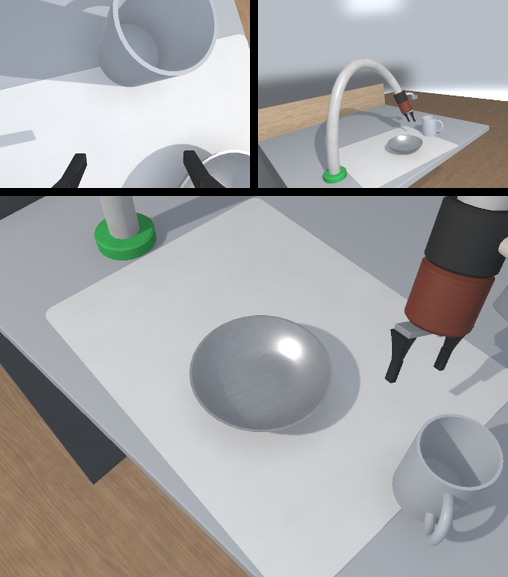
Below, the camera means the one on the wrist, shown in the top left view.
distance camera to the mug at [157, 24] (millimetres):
178
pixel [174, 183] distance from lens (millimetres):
207
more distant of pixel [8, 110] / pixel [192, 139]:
pixel [192, 139]
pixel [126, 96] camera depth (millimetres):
196
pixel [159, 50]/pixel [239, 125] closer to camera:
pixel [159, 50]
